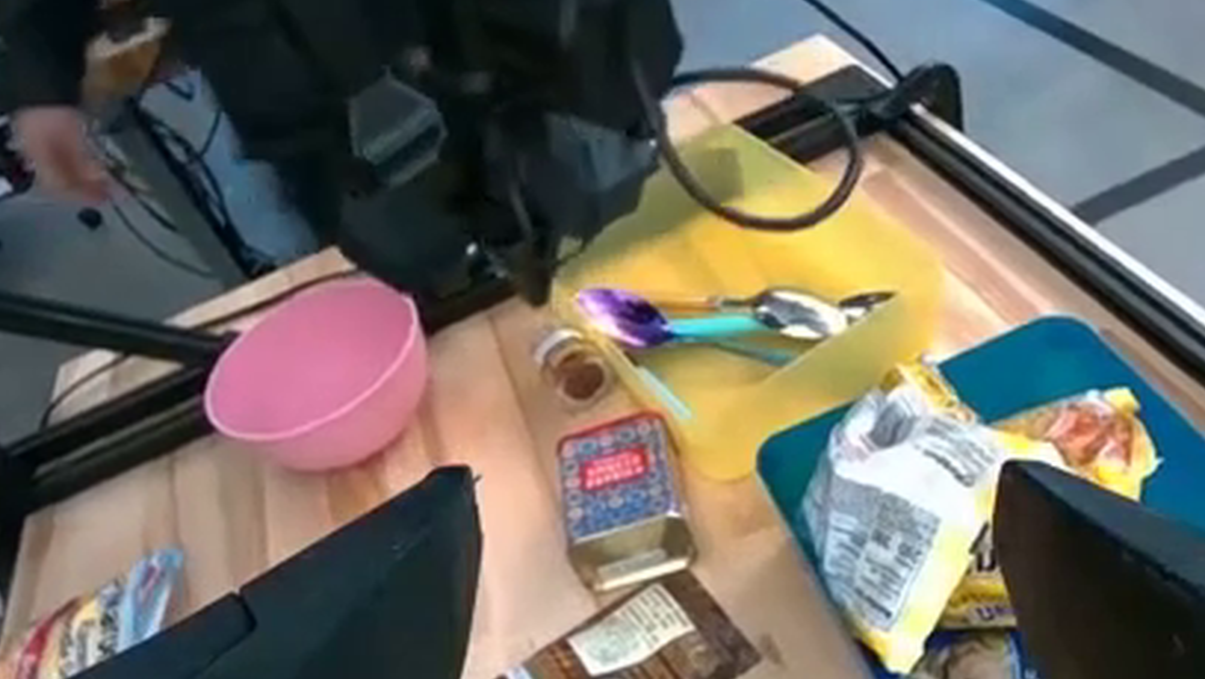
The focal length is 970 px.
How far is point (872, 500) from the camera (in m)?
0.406
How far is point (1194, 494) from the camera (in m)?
0.440
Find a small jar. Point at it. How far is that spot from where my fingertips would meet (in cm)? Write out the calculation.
Where the fingertips would meet: at (760, 514), depth ~ 10.9 cm
Small jar: at (577, 376), depth ~ 62.9 cm
Forward = object depth - fingertip depth = 62.9 - 10.9 = 52.0 cm
Right of the fingertips ~ -6.9 cm
Down from the fingertips ~ -0.2 cm
Straight-line distance = sqrt(forward**2 + right**2 + down**2) = sqrt(52.0**2 + (-6.9)**2 + (-0.2)**2) = 52.5 cm
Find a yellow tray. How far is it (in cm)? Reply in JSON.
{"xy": [668, 255], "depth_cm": 73.0}
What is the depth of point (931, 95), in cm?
76.3
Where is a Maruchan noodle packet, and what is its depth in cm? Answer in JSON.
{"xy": [104, 621], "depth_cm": 54.7}
